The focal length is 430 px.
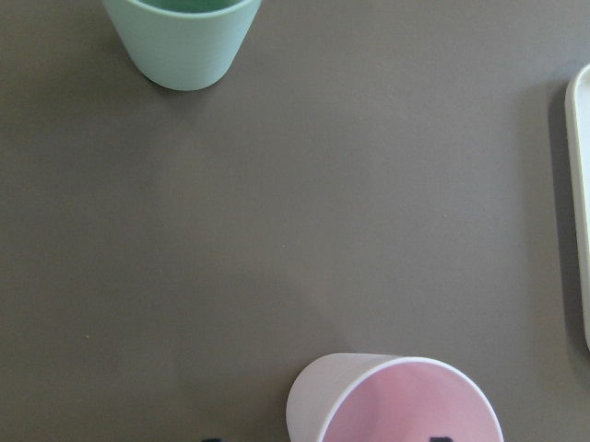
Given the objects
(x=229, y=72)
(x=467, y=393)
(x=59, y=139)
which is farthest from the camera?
(x=229, y=72)

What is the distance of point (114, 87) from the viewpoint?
0.226m

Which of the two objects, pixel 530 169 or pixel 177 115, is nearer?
pixel 177 115

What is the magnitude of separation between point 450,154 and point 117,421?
0.239m

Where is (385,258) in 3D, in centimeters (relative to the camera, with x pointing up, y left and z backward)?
(-2.0, -5.3, -25.0)

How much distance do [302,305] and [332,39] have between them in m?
0.161

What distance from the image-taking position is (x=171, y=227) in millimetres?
222

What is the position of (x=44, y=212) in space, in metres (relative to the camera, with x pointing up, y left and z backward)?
(0.005, 0.122, -0.208)

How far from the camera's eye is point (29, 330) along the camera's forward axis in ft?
0.654

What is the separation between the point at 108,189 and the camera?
217 millimetres

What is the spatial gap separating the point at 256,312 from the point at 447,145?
0.159m

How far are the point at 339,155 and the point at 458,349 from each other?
0.134m

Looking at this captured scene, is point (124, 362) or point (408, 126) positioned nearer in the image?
point (124, 362)

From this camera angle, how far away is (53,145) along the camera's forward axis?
8.42 inches

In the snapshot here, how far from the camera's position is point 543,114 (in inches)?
11.63

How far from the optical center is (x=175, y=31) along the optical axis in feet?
0.543

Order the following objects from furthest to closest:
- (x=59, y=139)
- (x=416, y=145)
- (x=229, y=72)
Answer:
(x=416, y=145)
(x=229, y=72)
(x=59, y=139)

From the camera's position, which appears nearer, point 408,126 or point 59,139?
point 59,139

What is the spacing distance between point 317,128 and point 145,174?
0.328ft

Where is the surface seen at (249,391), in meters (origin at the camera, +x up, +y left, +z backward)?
(-0.086, 0.024, -0.220)

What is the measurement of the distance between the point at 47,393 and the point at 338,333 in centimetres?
14.5

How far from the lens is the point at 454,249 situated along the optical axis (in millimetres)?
262

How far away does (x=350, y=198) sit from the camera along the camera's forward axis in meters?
0.250
